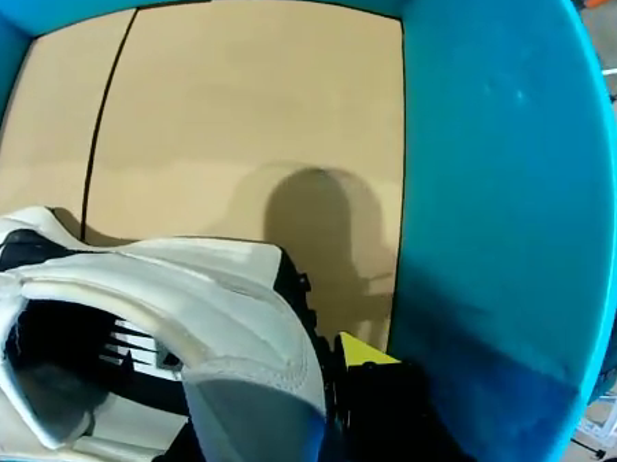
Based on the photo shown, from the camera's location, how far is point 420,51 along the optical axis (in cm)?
14.8

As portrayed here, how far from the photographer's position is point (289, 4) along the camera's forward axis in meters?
0.16

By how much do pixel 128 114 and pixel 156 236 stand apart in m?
0.09

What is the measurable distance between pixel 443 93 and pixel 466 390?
0.14 metres

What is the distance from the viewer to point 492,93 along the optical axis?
0.291ft

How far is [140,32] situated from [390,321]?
27.5 centimetres

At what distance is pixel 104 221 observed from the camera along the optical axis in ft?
0.50

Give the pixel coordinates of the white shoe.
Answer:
(133, 346)

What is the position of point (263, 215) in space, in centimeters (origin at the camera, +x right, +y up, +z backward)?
(-2.6, 0.9, -16.5)

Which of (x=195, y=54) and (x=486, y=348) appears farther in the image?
(x=195, y=54)

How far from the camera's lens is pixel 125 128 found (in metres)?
0.15

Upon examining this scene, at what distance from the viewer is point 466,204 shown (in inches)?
4.33

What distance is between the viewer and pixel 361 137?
17.1cm

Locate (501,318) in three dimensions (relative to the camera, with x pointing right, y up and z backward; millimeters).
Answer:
(68, -31, -82)

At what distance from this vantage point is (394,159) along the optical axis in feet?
0.57

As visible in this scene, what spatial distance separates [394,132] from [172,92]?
14.7 centimetres

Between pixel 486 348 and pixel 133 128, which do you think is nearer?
pixel 486 348
